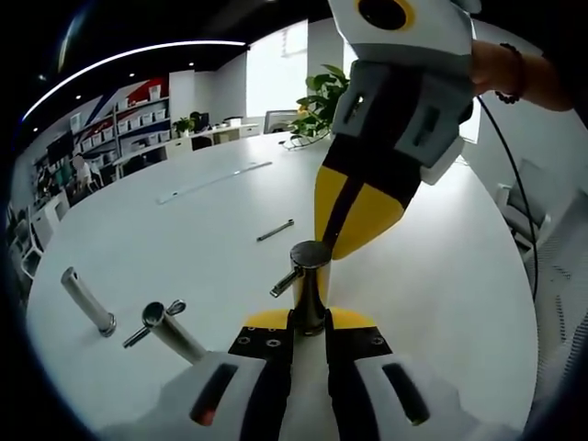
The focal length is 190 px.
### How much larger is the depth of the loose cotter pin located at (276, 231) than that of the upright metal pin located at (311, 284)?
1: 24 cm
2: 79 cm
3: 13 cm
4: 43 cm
3

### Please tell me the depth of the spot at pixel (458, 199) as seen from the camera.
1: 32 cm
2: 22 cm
1

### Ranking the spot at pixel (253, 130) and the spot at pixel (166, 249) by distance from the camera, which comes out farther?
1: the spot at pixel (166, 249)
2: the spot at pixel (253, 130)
2

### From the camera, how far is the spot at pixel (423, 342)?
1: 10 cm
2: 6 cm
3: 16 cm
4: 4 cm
1

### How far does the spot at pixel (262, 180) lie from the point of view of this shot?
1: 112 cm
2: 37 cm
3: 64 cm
2

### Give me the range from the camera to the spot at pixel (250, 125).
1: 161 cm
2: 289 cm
2

